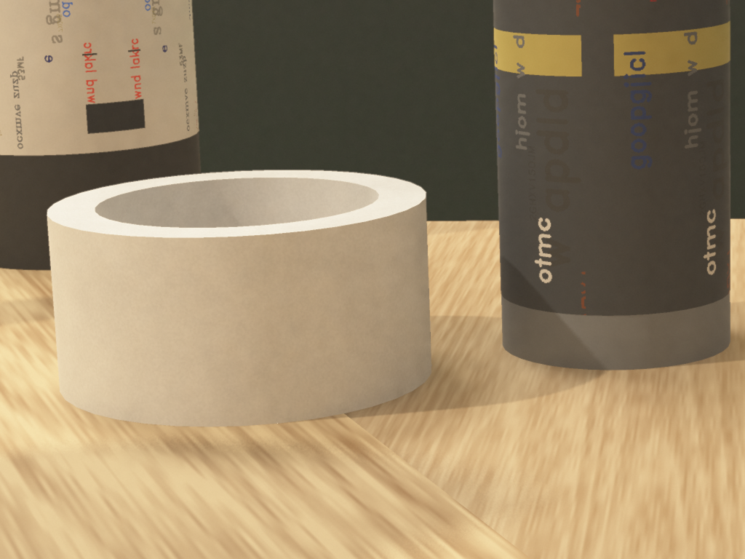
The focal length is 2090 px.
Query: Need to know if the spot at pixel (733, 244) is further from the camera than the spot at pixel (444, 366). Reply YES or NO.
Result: YES
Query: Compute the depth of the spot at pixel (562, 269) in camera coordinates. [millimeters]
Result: 558
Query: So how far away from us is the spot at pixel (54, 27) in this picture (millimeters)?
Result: 700
